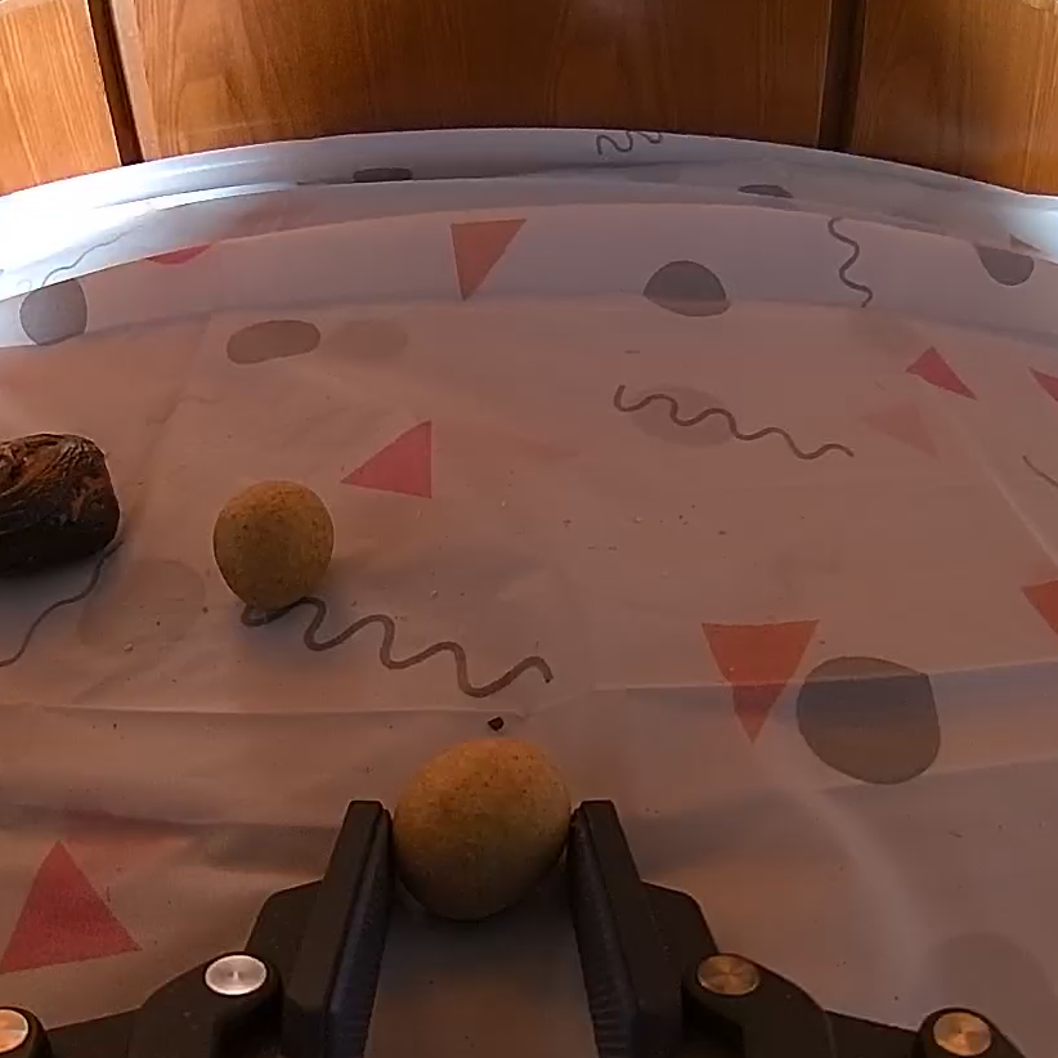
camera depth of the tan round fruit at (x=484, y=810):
11 cm
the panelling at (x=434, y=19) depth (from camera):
32 cm
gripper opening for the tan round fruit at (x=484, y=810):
3 cm
